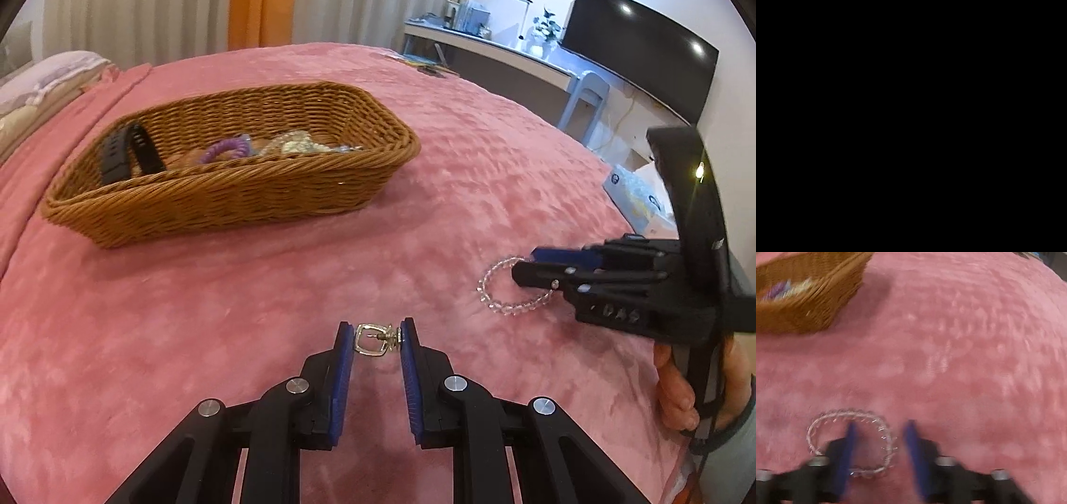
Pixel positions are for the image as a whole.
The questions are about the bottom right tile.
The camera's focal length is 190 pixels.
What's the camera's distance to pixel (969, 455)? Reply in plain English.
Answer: Around 4.5 inches.
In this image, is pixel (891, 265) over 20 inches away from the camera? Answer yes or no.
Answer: no
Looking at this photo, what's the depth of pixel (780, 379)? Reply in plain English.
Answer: Around 5.7 inches.
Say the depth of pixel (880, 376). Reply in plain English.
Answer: 6.0 inches from the camera.
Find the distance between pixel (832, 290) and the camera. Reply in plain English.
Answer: Looks like 6.2 inches.
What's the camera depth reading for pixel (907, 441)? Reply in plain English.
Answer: Roughly 4.5 inches from the viewpoint.
